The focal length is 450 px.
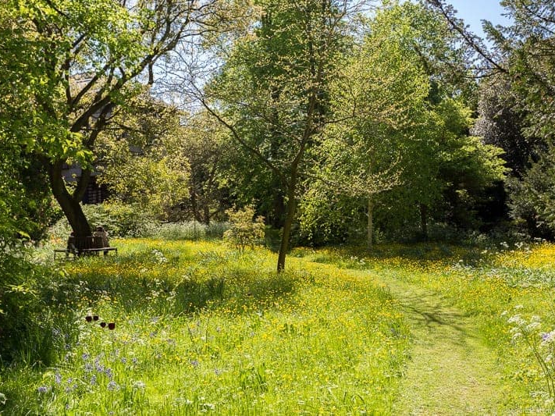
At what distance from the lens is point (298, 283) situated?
37.3 ft

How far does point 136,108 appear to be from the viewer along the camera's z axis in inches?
646

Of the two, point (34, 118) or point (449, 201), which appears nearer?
point (34, 118)

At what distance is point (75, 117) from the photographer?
668 inches

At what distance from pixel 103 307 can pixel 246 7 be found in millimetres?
11468

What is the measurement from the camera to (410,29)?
3300 centimetres

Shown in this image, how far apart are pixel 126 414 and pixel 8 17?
1048 cm

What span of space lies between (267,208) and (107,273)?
698 inches

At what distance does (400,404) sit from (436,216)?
72.5 feet

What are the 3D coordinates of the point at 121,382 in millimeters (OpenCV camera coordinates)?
(-1829, 2048, 5255)

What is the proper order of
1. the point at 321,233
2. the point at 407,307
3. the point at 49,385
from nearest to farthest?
the point at 49,385 → the point at 407,307 → the point at 321,233

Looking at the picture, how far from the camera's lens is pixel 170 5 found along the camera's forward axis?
1438cm

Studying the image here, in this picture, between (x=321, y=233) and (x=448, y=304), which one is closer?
(x=448, y=304)

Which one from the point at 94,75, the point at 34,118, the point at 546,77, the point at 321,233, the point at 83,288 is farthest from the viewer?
the point at 321,233

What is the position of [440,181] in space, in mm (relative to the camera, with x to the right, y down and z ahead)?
(8256, -1343, 22650)

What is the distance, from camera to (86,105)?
710 inches

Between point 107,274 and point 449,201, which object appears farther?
point 449,201

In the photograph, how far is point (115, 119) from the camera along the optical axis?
17345mm

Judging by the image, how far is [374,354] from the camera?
21.8 ft

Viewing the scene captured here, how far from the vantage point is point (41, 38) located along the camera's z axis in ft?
23.3

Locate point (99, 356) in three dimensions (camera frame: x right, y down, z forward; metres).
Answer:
(-2.35, 1.96, 5.92)

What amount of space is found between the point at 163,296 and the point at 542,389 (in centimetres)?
683

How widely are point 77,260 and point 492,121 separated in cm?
2553
